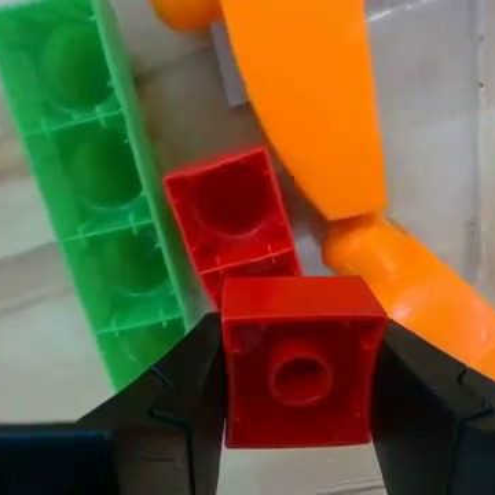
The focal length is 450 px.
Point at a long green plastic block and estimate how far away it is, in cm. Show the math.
Location: (55, 46)
Opposite edges: (45, 202), (155, 164)
Apparent size = sqrt((155 - 45)**2 + (202 - 164)**2) = 116 px
Physical size ~ 3.4 cm
Distance from the camera = focal length * physical size / apparent size = 450 * 3.4 / 116 = 13.2 cm
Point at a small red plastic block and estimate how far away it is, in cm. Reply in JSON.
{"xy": [303, 322], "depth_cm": 8.2}
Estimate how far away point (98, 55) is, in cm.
12.7
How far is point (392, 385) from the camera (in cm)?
8.1
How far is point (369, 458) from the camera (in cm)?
21.6
